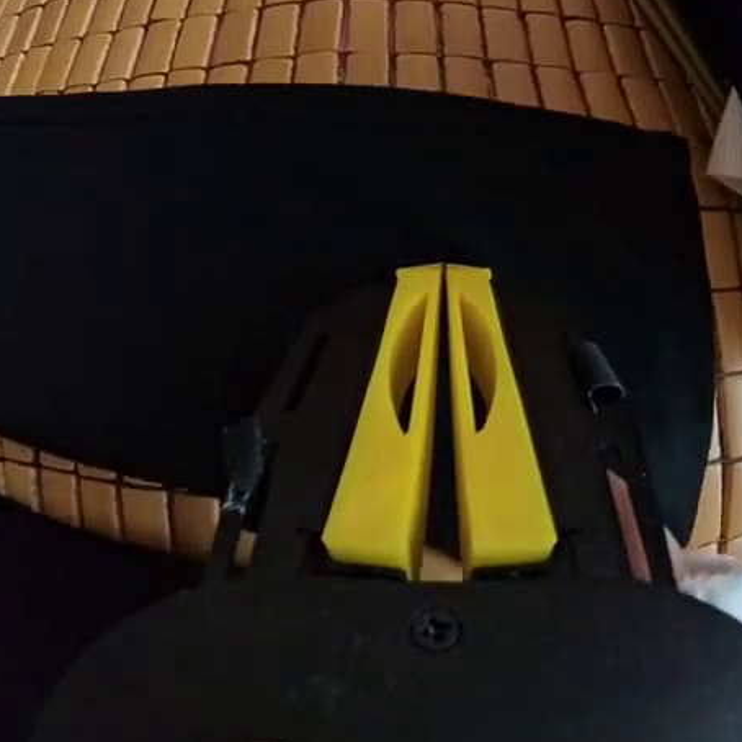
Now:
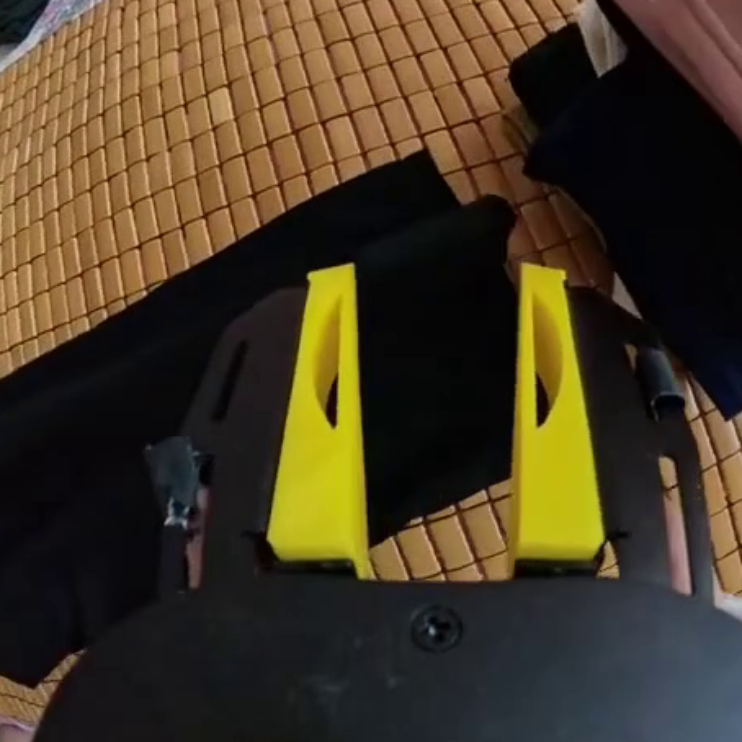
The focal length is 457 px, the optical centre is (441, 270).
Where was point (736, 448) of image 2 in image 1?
out of view
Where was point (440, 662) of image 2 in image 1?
on the gripper
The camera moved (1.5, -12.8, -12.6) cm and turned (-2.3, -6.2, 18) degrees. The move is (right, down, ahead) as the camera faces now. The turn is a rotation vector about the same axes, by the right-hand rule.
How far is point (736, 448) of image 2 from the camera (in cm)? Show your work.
Same point in image 1: out of view, so can't triangulate
Depth by eye ≈ 29.9 cm
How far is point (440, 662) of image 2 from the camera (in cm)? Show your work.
Same point in image 1: it moves with the camera, so can't triangulate
Depth by eye ≈ 4.1 cm
